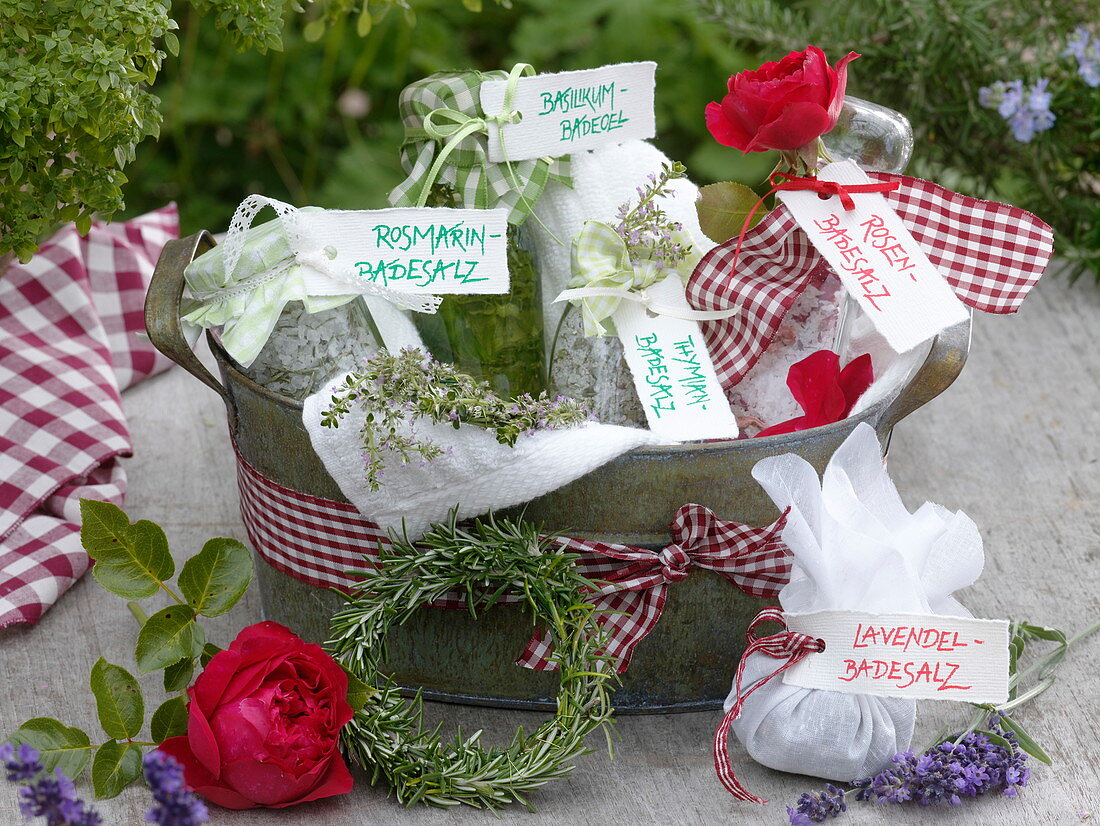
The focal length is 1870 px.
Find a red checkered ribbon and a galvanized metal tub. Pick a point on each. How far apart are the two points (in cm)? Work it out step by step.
Red checkered ribbon: at (615, 566), depth: about 84.1 cm
Galvanized metal tub: at (568, 509), depth: about 83.0 cm
Gap in the image plane: about 3.4 cm
Depth gap = 84.1 - 83.0 = 1.1 cm
Straight-line distance = sqrt(gap in the image plane^2 + depth gap^2) = sqrt(3.4^2 + 1.1^2) = 3.6 cm
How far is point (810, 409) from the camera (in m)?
0.872
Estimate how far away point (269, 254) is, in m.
0.863
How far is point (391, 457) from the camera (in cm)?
80.6
